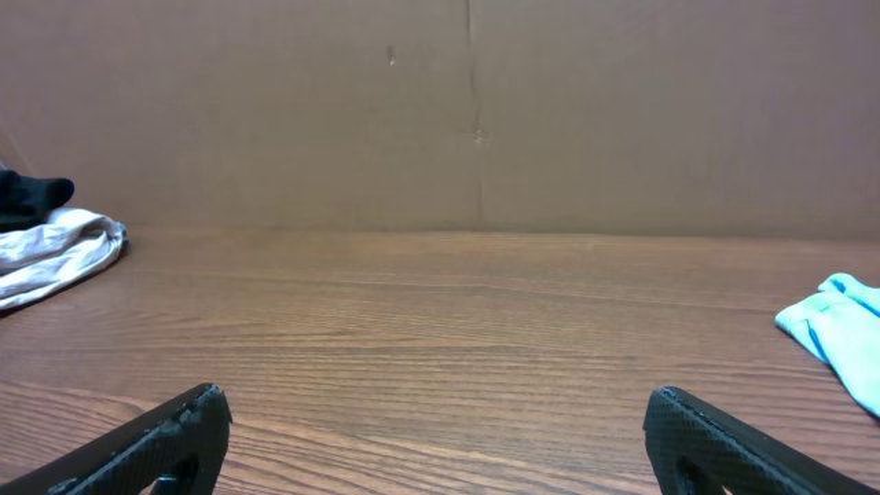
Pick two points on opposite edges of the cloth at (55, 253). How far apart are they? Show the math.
True size ≈ 8.6 cm
Endpoints: (42, 224), (69, 283)
Apparent size = √((69 − 42)² + (283 − 224)²) = 65 px
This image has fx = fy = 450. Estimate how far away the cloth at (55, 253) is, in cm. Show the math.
Depth = focal length × true size ÷ apparent size = 450 × 8.6 ÷ 65 = 59.5 cm
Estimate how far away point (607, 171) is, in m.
0.575
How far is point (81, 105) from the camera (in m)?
0.701
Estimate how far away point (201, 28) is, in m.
0.596
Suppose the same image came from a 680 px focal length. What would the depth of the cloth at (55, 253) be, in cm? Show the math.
Depth = focal length × true size ÷ apparent size = 680 × 8.6 ÷ 65 = 90.0 cm
